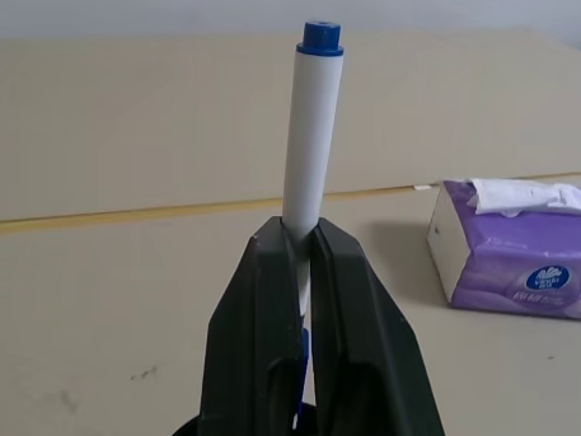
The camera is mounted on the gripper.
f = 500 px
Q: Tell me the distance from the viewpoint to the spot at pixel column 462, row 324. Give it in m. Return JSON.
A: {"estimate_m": 0.383}
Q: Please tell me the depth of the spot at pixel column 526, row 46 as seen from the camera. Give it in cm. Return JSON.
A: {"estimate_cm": 104.3}
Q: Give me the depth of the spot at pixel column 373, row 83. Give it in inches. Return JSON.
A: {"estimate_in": 31.2}
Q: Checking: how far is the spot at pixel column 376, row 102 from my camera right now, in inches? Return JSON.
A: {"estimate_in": 28.7}
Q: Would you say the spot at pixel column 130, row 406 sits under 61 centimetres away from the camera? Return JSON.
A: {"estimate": true}
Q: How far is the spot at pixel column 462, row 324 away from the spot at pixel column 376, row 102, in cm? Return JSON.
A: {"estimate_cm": 42.5}
